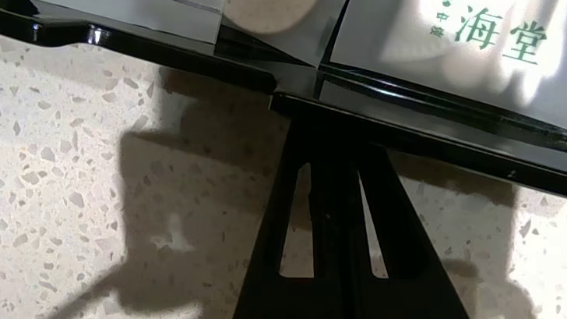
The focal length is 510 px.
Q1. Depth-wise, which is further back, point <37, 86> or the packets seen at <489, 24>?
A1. Point <37, 86> is the farther one.

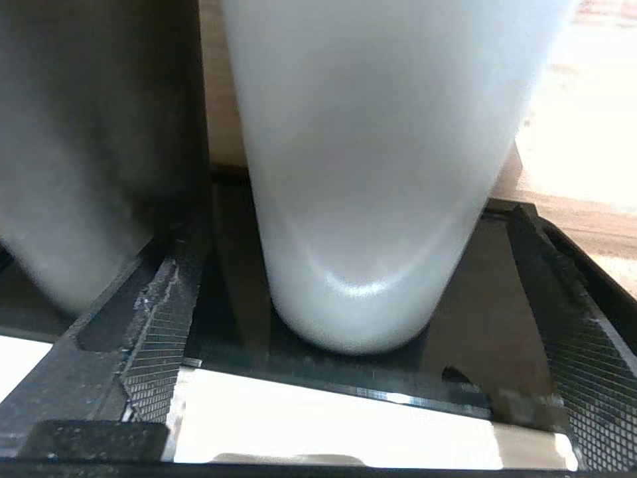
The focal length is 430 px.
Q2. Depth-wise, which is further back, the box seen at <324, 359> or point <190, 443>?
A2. The box seen at <324, 359> is the farther one.

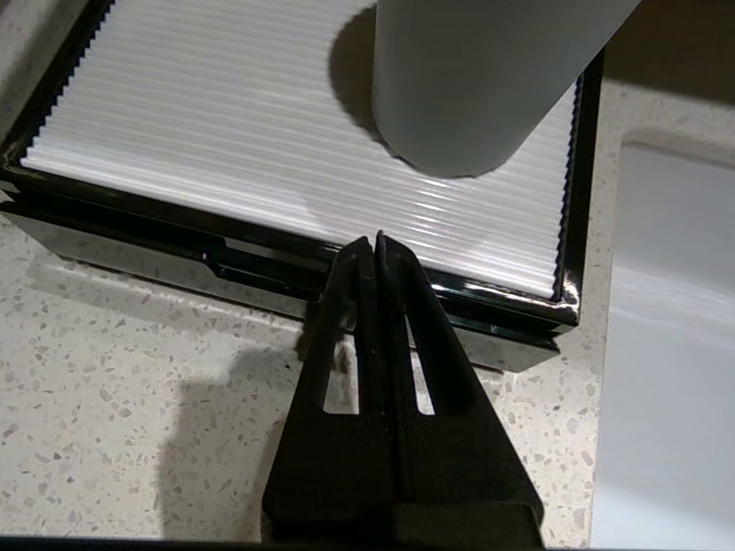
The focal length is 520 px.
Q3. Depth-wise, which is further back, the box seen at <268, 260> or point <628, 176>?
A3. Point <628, 176> is the farther one.

